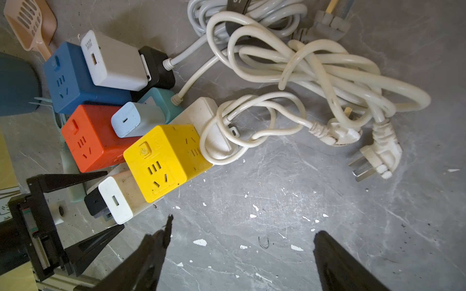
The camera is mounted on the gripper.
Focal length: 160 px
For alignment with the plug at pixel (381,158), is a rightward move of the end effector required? yes
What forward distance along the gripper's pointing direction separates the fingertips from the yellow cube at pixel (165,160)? roughly 7.5 cm
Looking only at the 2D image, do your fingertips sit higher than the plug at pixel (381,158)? no
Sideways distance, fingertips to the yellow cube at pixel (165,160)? left 7.1 cm
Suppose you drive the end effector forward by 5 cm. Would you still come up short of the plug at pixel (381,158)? yes
